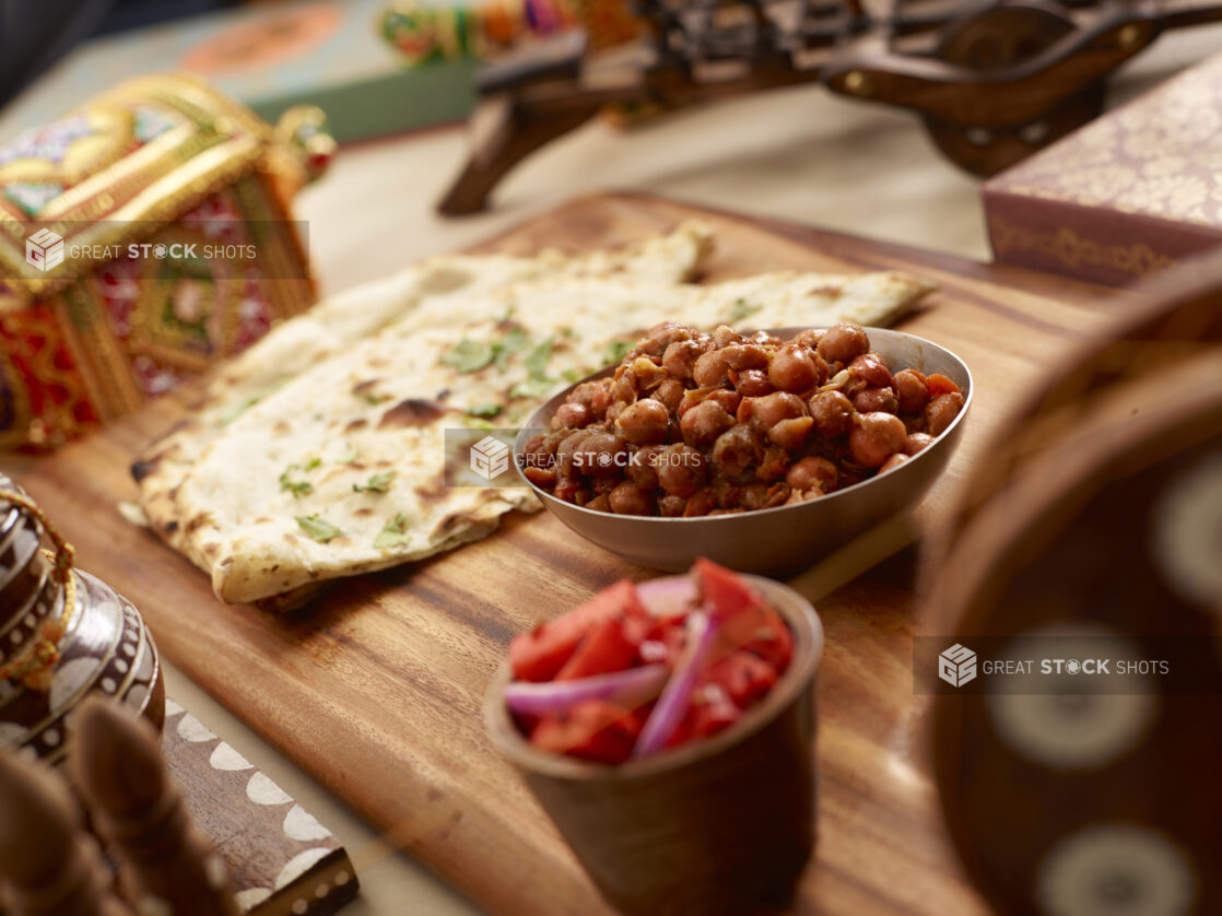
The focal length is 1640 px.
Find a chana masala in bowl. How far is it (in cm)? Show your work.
Location: (735, 424)
Edges: (521, 449), (962, 391)
Span in the image = sqrt((962 - 521)^2 + (449 - 391)^2) = 445 px
Real span: about 12.3 cm
Distance = focal length * real span / span in the image = 1640 * 12.3 / 445 = 45.3 cm
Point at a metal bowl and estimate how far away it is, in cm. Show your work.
Location: (774, 526)
Edges: (583, 537), (956, 437)
Span in the image = sqrt((956 - 583)^2 + (537 - 437)^2) = 386 px
Real span: about 10.5 cm
Distance = focal length * real span / span in the image = 1640 * 10.5 / 386 = 44.6 cm
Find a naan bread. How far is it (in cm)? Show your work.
Location: (421, 386)
Edges: (157, 527), (921, 282)
Span in the image = sqrt((921 - 157)^2 + (527 - 282)^2) = 802 px
Real span: about 29.4 cm
Distance = focal length * real span / span in the image = 1640 * 29.4 / 802 = 60.1 cm
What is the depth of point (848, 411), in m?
0.444
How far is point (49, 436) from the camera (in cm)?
75.1
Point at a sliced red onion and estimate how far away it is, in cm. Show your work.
Location: (584, 690)
Edges: (505, 701), (666, 677)
Span in the image = sqrt((666 - 505)^2 + (701 - 677)^2) = 163 px
Real span: about 3.5 cm
Distance = focal length * real span / span in the image = 1640 * 3.5 / 163 = 35.2 cm
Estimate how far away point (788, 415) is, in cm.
44.1
